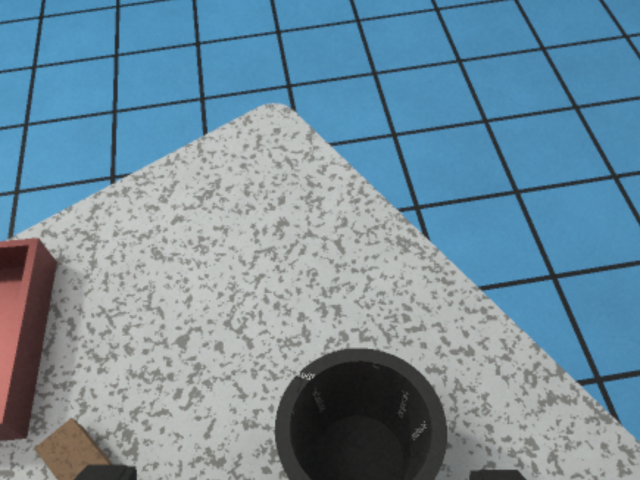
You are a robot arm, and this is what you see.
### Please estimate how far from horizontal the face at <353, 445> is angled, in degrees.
0 deg

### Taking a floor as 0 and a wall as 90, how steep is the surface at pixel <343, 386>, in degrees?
84 deg

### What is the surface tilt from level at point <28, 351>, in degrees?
90 deg

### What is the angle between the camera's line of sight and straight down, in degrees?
36 deg

